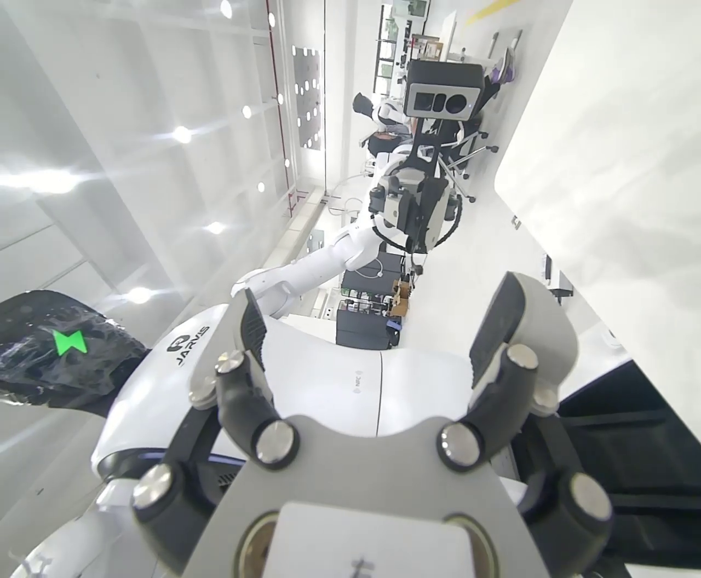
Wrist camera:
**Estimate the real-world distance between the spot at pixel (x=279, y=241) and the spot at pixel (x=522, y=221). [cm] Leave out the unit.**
672.4

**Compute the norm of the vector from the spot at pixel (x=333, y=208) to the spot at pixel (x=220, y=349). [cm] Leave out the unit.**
725.2

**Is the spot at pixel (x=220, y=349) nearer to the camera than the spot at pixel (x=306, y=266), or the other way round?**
spot at pixel (x=220, y=349)

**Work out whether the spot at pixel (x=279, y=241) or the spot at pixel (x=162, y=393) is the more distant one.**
spot at pixel (x=279, y=241)

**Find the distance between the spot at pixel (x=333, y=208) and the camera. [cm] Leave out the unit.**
703.4

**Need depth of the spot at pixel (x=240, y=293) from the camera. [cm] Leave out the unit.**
10.9

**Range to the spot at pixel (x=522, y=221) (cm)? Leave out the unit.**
51.2

